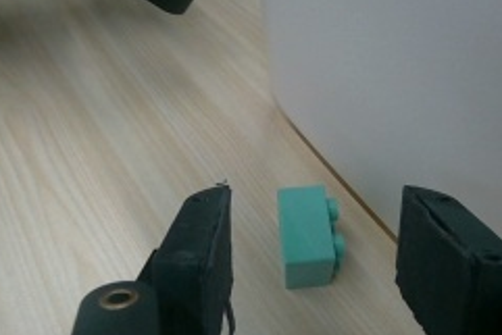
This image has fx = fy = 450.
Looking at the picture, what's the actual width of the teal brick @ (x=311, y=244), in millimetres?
I'd estimate 20 mm.
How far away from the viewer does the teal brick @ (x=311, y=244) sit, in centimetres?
Estimated at 16.7 cm.
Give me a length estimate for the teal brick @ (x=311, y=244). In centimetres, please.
It comes to about 4.0 cm.
